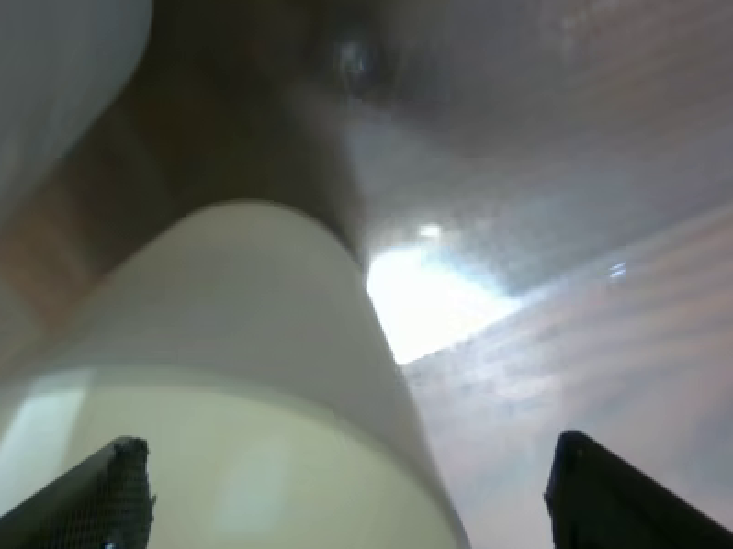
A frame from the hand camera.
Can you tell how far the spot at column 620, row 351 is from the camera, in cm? 17.4
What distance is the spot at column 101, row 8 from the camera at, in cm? 12.4
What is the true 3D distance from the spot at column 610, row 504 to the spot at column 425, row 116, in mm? 93
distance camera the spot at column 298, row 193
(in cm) 14.7
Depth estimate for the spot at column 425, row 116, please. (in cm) 14.0
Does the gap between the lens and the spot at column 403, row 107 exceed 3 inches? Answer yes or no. Yes
